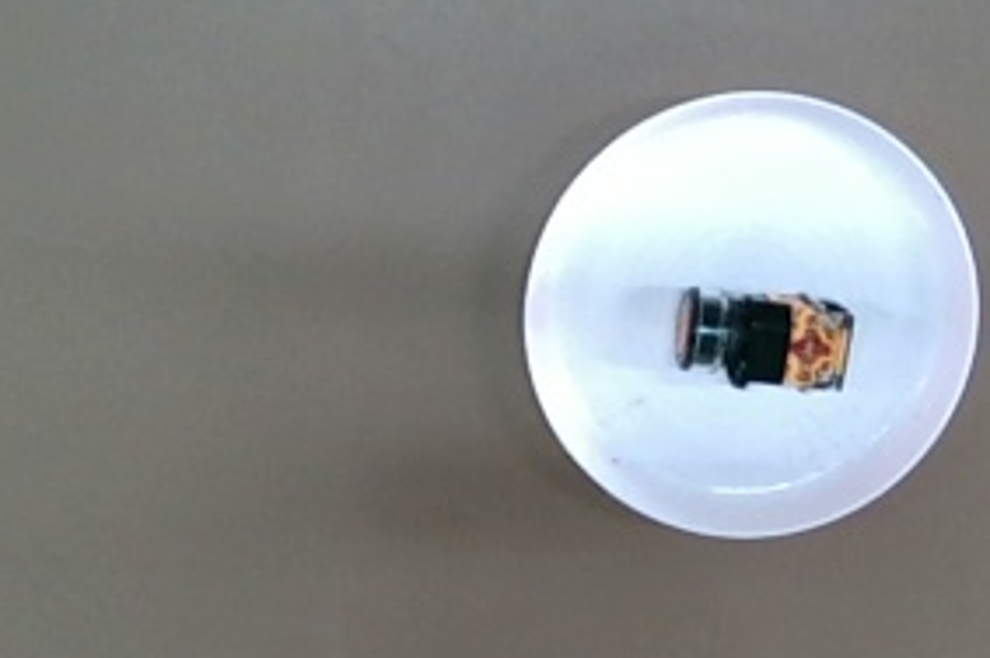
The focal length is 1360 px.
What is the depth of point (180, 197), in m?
0.55
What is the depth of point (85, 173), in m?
0.55
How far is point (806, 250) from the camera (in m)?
0.56
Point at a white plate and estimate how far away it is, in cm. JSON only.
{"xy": [739, 190], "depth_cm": 55.7}
